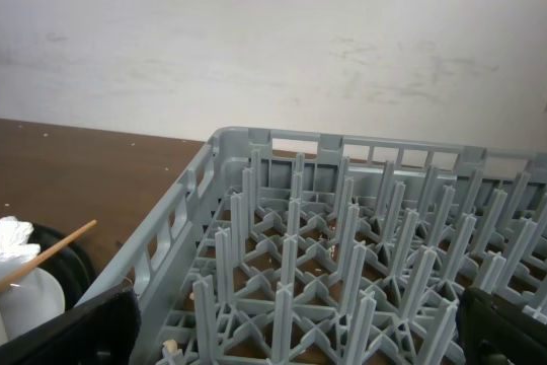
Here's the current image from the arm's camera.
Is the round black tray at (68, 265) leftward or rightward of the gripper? Left, that's it.
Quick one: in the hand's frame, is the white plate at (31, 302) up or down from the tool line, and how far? The up/down offset of the white plate at (31, 302) from the tool axis, in gripper coordinates, is 14 centimeters down.
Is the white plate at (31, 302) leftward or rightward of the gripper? Left, that's it.
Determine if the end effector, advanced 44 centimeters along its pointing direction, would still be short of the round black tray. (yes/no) no
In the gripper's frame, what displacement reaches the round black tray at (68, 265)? You'd move 22 centimeters to the left, 14 centimeters down and 19 centimeters forward.
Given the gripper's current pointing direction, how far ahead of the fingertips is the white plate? Estimated 14 centimeters.
